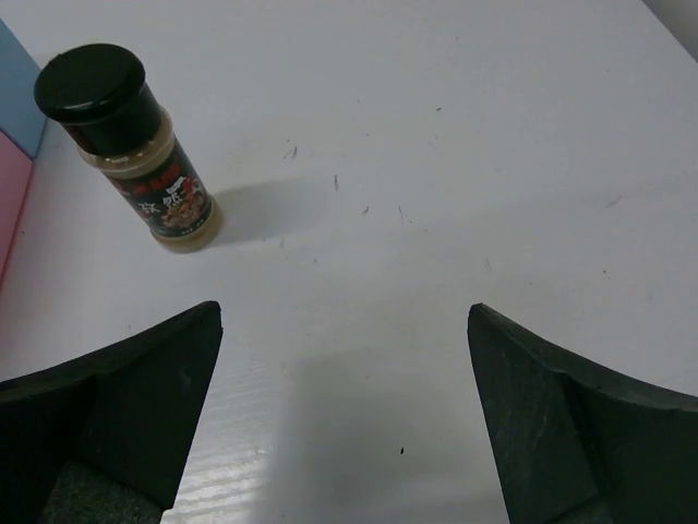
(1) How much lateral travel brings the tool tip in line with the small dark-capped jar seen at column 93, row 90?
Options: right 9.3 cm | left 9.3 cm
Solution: left 9.3 cm
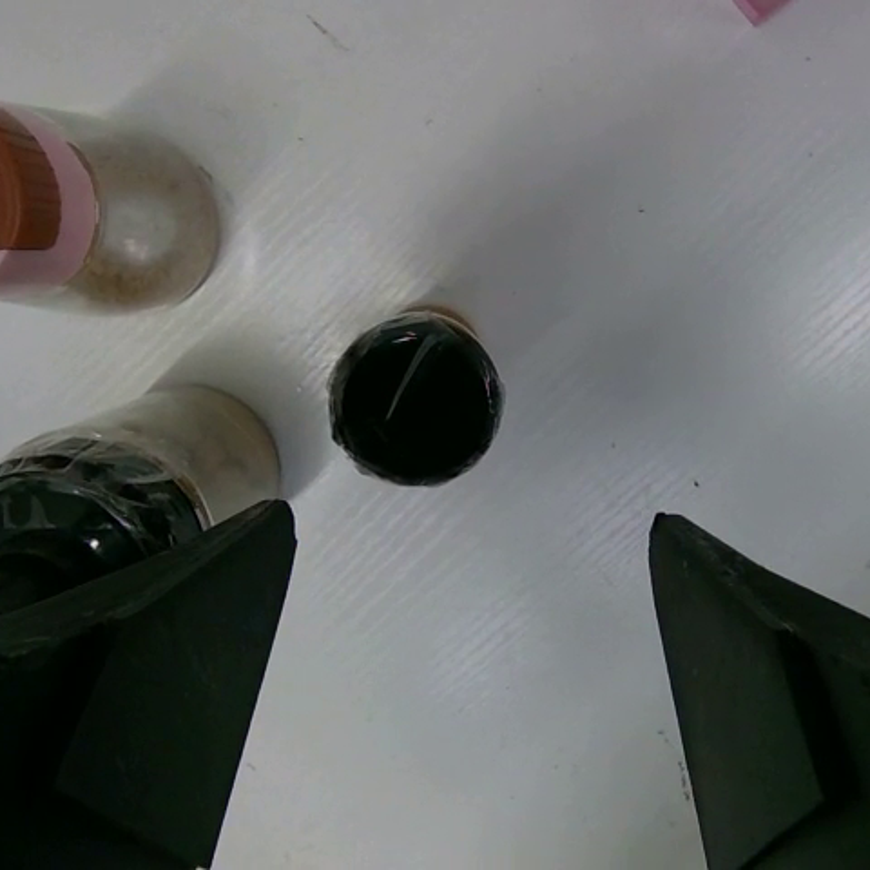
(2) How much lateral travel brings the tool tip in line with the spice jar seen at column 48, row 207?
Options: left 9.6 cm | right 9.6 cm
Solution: left 9.6 cm
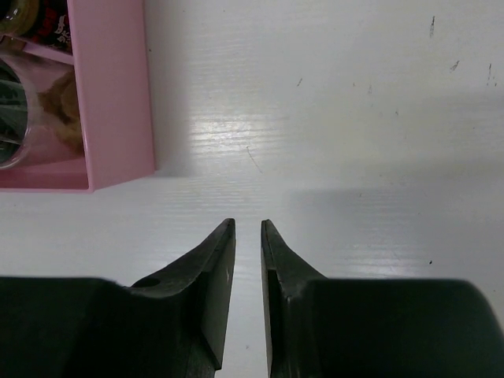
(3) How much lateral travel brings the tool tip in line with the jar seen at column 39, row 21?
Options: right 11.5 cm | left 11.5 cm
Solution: left 11.5 cm
